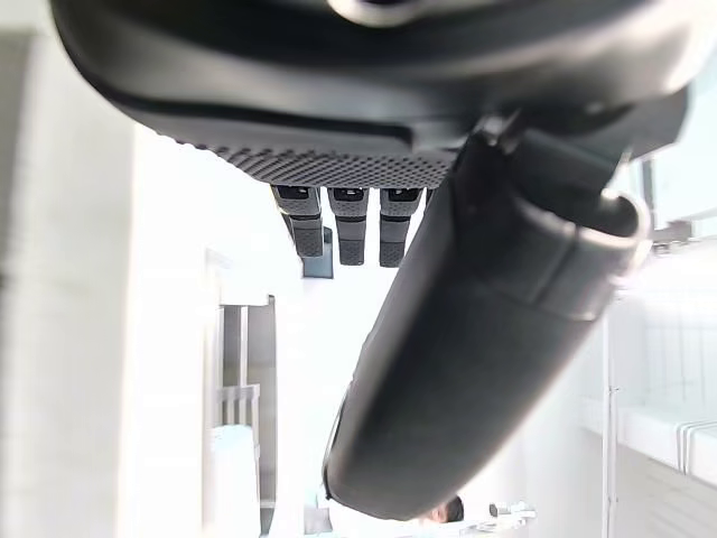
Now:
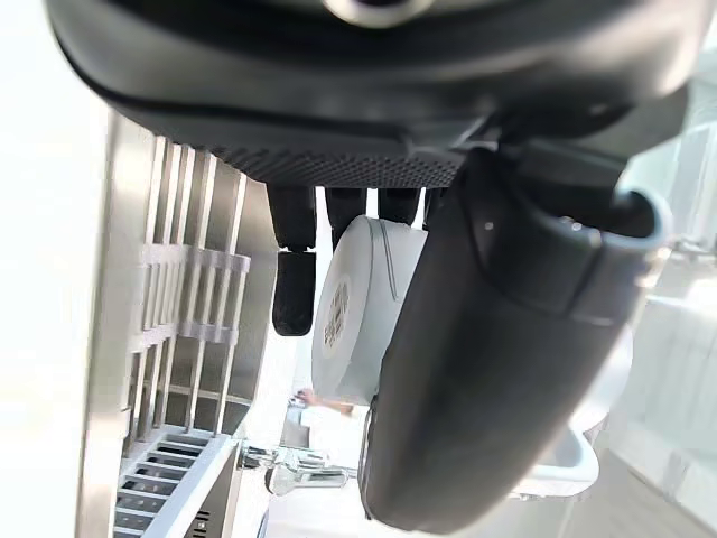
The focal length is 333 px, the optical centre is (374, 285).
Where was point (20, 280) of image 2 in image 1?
[189, 488]
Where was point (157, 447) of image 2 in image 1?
out of view
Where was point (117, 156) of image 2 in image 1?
[206, 400]
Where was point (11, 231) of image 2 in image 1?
[185, 468]
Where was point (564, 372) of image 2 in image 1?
on the gripper
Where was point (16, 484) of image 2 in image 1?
out of view
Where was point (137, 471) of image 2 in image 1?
out of view
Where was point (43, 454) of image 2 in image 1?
out of view
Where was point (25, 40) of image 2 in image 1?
[181, 387]
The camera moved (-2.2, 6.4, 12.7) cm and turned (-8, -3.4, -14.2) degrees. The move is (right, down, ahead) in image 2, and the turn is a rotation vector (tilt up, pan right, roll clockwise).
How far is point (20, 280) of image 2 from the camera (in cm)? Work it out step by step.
In image 1: (189, 488)
Lens distortion: small
Without the rotation = (189, 488) rotated by (8, 3.4, 14.2) degrees = (190, 381)
Parallax in x = 190 − 20 = 170 px
Pixels from centre = 190 − 374 = -184 px
Depth = (focal length × move right − pixels from centre × move ahead) / parallax = (333 × (-2.2) − (-184) × 12.7) / 170 = (-732.6 − (-2336.8)) / 170 = 1604.2 / 170 = 9.4 cm
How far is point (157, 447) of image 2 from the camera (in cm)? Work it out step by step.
In image 1: out of view, so can't triangulate
Depth ≈ 34.7 cm
